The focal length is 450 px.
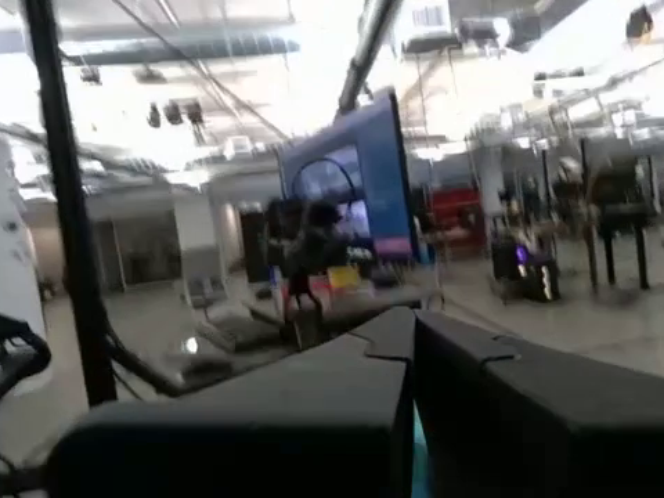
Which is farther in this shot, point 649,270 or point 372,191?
point 649,270

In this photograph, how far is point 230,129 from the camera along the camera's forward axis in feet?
16.36

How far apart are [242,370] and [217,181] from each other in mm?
4253

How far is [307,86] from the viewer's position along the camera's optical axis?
4748 millimetres

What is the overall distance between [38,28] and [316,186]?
89.0 centimetres

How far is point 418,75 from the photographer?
4.91 m

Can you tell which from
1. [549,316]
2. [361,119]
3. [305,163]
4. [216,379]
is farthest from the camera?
[549,316]

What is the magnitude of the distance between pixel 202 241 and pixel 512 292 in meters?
3.82

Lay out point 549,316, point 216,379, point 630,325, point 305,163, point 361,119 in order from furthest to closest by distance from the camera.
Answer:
1. point 549,316
2. point 630,325
3. point 305,163
4. point 361,119
5. point 216,379

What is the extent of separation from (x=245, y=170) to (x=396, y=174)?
4150 millimetres

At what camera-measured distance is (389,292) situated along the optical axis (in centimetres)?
140.2

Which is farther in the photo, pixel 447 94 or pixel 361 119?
pixel 447 94

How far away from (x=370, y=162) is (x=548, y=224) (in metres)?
4.62

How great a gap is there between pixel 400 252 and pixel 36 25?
85.5cm

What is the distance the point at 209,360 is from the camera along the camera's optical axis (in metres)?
1.12

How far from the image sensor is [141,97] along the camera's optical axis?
4902 millimetres

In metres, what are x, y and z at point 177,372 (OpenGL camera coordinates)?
(-0.373, -0.302, -1.120)

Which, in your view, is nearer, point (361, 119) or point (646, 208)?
point (361, 119)

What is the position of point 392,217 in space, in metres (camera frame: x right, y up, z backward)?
(0.162, 0.083, -1.182)

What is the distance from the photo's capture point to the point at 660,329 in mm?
3548

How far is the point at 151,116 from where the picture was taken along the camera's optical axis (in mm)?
4940

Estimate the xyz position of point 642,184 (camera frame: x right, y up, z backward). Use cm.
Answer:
(345.3, 71.8, -467.0)

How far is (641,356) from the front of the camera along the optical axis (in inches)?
122.92
